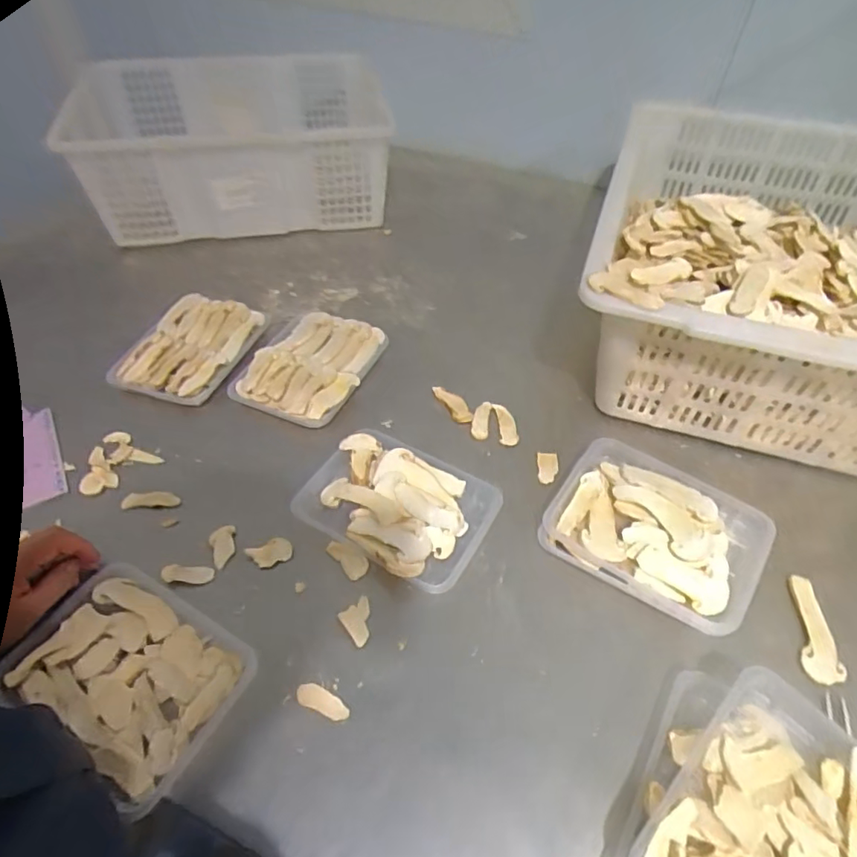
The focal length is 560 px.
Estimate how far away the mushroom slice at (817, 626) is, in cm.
50.2
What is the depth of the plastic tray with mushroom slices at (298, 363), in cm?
69.4
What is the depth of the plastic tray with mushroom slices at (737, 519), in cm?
54.1
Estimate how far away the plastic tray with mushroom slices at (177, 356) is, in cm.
69.9
